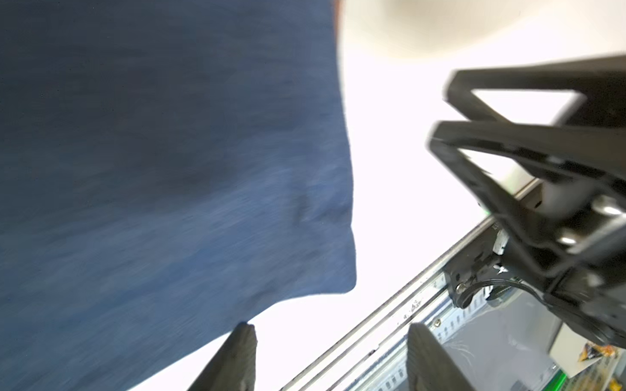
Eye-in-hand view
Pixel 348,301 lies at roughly 0.281 m from the camera.
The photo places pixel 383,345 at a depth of 0.327 m.
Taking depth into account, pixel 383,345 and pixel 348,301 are 0.089 m apart.
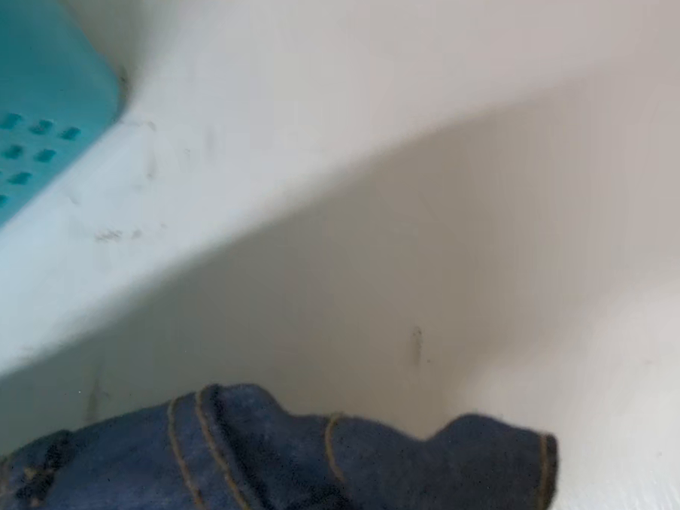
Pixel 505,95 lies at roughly 0.174 m from the camera.
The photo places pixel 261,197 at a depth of 0.191 m.
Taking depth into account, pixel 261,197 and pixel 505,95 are 0.093 m apart.
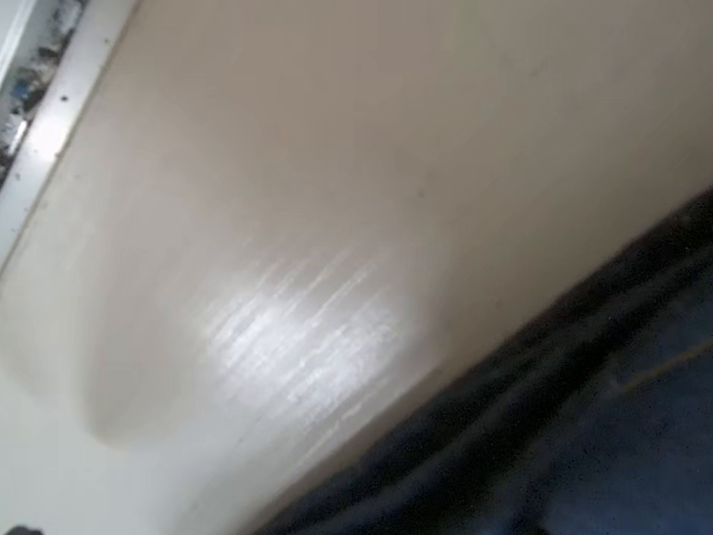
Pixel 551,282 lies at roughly 0.089 m from the camera.
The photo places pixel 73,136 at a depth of 0.077 m.
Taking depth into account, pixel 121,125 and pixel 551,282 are 0.073 m apart.
